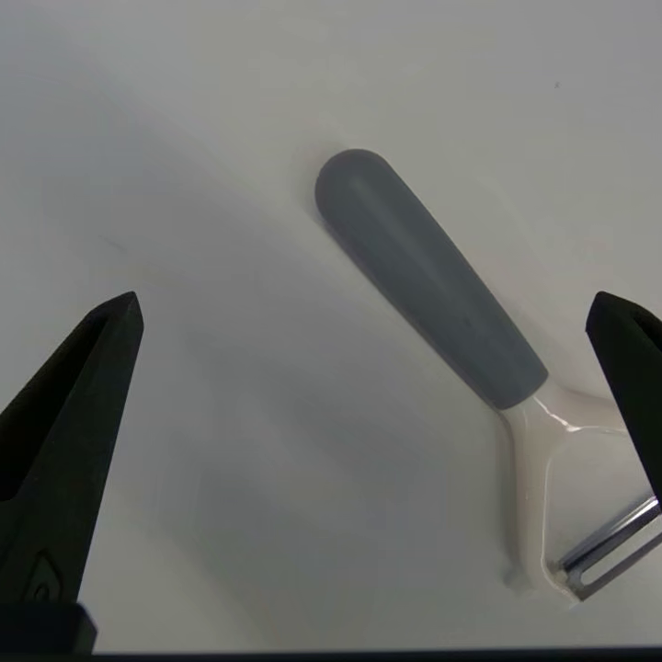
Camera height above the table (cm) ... 18.5
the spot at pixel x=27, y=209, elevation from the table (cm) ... 0.0
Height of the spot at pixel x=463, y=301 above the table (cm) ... 1.9
